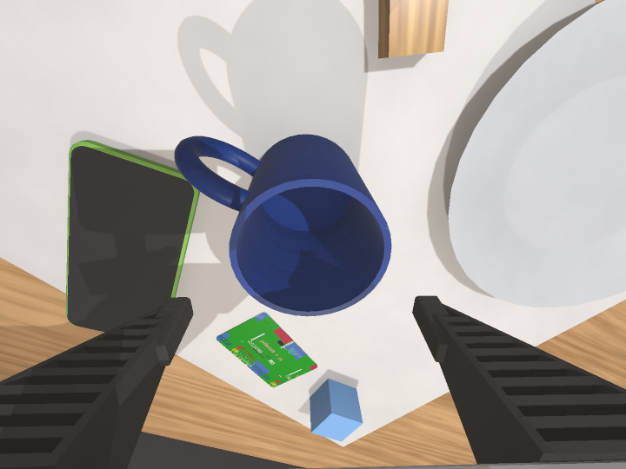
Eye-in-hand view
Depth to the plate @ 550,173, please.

~20.0 cm

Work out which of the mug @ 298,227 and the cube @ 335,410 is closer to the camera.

the mug

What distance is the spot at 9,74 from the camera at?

~16.2 cm

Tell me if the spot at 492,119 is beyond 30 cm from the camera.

nope

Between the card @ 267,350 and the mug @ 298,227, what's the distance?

~13.1 cm

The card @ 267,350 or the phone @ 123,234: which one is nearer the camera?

the phone

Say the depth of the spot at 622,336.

~29.0 cm

